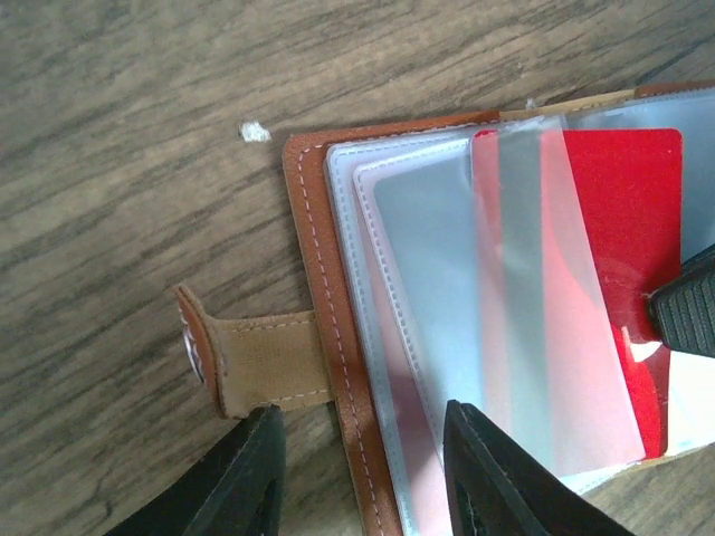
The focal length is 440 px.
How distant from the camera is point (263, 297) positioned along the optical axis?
99 mm

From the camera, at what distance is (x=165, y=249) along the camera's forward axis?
0.094 meters

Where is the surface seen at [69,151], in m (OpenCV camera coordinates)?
(-0.061, -0.025, 0.090)

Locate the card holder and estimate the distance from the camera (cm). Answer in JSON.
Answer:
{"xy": [335, 335], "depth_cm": 9.8}

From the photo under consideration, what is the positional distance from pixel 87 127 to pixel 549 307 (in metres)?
0.112

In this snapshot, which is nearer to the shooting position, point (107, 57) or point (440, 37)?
point (107, 57)

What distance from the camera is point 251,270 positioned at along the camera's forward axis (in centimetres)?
9.9

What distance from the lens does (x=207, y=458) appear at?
0.069 metres

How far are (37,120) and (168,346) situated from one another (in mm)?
54

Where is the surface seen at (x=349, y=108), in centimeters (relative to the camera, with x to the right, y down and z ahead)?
(-0.3, -4.0, 10.7)

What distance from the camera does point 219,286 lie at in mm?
97

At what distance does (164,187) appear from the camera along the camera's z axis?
0.095 meters

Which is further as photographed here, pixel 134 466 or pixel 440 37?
pixel 440 37

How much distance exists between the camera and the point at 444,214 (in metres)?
0.102

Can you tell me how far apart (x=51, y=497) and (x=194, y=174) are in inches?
2.82

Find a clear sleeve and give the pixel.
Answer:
[559,335]

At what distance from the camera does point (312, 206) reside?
99 millimetres

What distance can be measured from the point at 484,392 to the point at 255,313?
0.057m
